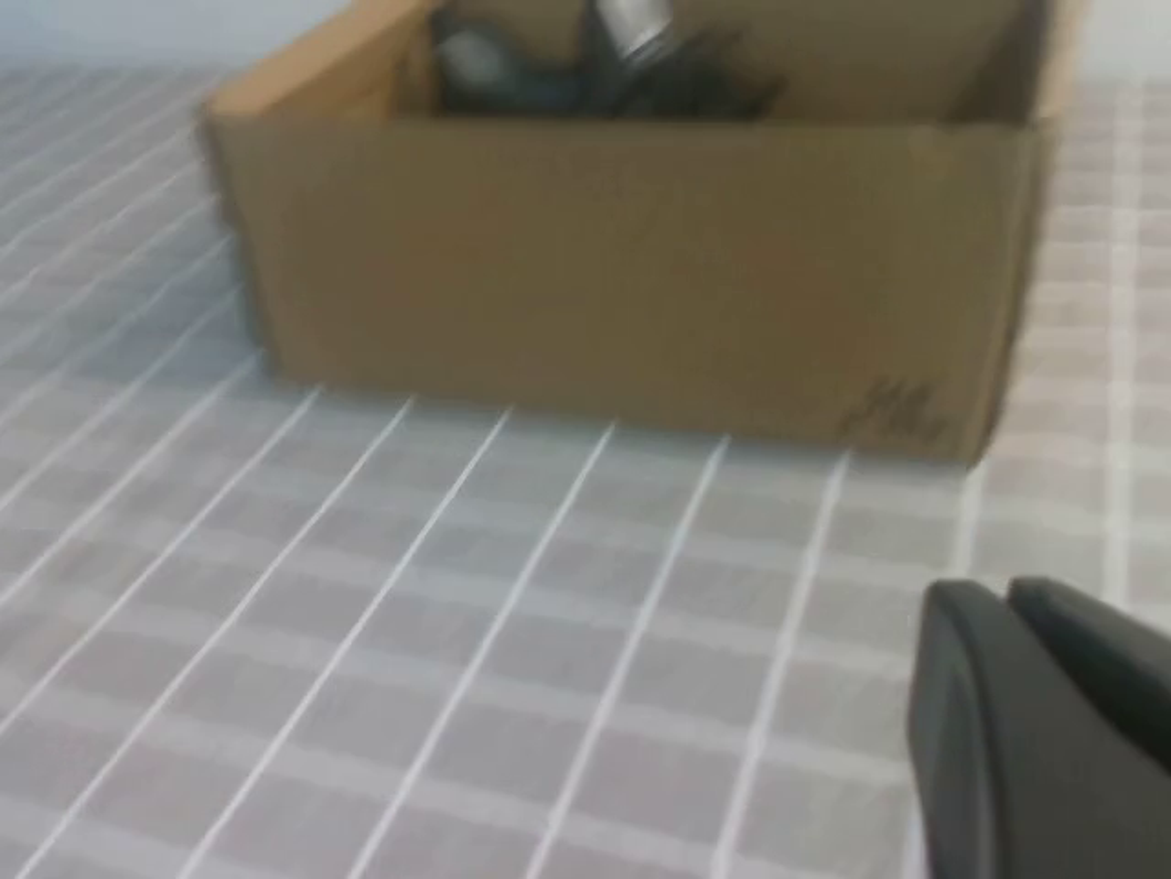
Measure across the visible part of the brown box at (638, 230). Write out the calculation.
Real span: about 30.9 cm
Edges: (242, 230), (1036, 230)
Apparent span = 1036 - 242 = 794 px
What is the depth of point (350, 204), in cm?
43.7
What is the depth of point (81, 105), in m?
0.889
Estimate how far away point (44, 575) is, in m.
0.428
